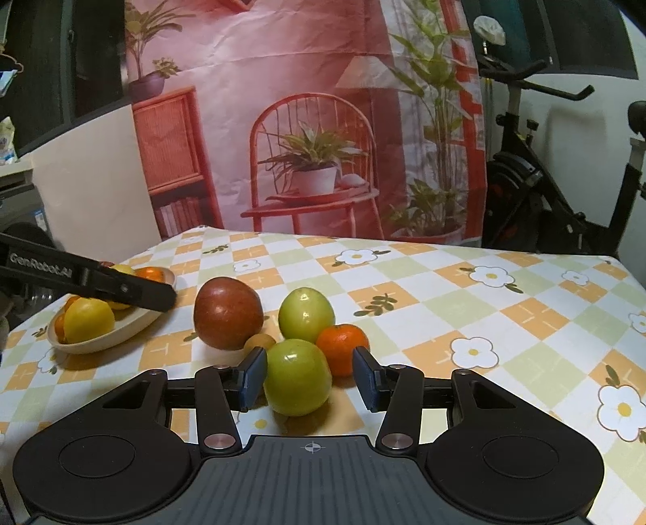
Does the glossy green round fruit located at <299, 378> fail to be farther from the lens than the yellow lemon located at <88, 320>?
Answer: yes
After exchanging the positions of the dark reddish-brown fruit located at <227, 314> and the glossy green round fruit located at <299, 378>, would the camera see the glossy green round fruit located at <299, 378> as the nearer of the two?
Answer: no
Suppose the image is mirrored across its vertical midline. Is the yellow lemon then right or left of centre?
Answer: right
Suppose a bug flipped the camera feed horizontally. Would the yellow lemon then show up to the left or right of the glossy green round fruit located at <299, 378>?
Answer: right
